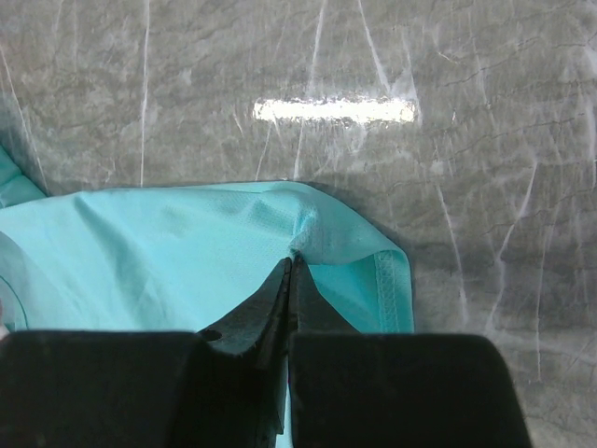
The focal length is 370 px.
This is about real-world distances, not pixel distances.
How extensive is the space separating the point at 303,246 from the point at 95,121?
19.5cm

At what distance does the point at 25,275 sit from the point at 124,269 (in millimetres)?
217

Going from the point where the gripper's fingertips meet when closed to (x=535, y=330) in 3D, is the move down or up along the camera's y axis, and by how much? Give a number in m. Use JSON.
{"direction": "down", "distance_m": 0.022}

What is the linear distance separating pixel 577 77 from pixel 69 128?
1.030 feet

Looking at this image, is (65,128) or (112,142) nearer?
(112,142)

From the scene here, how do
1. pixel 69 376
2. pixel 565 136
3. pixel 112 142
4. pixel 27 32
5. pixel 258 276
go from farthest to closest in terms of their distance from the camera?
pixel 27 32
pixel 112 142
pixel 258 276
pixel 565 136
pixel 69 376

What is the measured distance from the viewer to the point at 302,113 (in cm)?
16.4

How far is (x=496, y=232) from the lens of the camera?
0.438 feet

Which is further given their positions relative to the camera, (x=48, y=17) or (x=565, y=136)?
(x=48, y=17)

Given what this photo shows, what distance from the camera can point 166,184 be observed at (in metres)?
0.231

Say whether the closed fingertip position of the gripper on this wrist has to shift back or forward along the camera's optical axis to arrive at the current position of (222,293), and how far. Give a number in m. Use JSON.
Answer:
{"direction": "forward", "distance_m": 0.076}

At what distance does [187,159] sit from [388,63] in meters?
0.127

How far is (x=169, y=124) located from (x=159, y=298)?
13.0 centimetres

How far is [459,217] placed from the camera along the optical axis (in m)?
0.139

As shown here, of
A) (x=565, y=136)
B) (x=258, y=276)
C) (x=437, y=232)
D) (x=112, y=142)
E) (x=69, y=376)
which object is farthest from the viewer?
(x=112, y=142)

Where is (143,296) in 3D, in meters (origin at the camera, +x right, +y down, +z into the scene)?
(-0.126, 0.057, 0.282)

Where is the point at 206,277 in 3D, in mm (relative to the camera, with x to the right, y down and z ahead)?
(-62, 35, 229)

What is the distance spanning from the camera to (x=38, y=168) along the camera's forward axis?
0.325 m

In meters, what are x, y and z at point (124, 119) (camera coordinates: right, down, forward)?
(-0.118, -0.066, 0.237)

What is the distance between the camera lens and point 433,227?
0.478ft

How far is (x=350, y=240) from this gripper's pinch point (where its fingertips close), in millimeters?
27

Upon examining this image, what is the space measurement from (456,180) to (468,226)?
0.018 meters

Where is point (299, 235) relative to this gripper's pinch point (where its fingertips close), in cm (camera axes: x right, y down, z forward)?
(0.3, -1.3, 1.0)

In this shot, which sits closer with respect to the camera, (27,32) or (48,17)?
(48,17)

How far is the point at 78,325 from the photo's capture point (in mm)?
366

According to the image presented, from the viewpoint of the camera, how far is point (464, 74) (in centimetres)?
12.6

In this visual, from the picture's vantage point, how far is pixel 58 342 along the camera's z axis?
0.034 m
